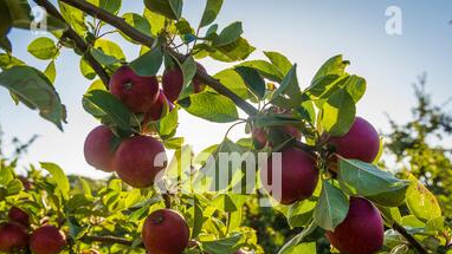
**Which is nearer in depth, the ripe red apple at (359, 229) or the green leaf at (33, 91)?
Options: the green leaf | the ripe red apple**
the green leaf

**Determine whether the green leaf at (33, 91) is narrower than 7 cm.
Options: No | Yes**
Yes

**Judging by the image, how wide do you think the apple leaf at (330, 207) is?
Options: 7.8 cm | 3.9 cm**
3.9 cm

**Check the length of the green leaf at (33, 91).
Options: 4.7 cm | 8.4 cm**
8.4 cm

